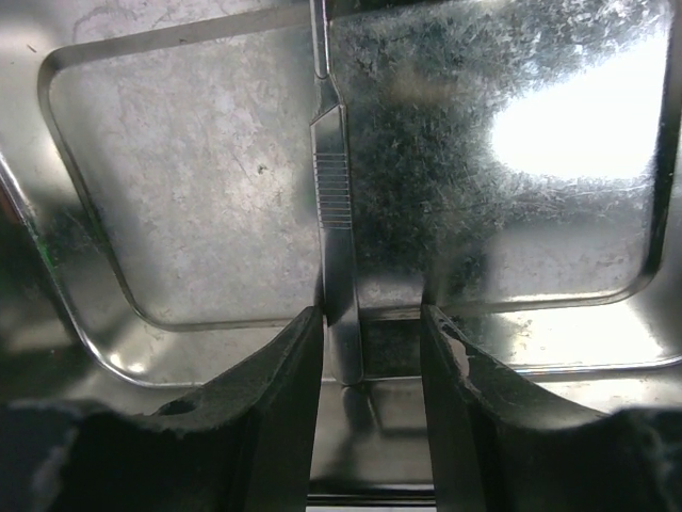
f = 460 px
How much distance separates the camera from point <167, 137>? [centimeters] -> 14.1 centimeters
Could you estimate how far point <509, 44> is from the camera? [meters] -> 0.112 meters
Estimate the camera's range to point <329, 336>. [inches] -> 6.3 inches
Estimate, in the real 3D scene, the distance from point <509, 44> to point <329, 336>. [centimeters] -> 10.4 centimeters
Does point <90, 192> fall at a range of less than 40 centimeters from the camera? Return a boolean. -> true
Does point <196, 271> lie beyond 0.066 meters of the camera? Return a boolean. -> true
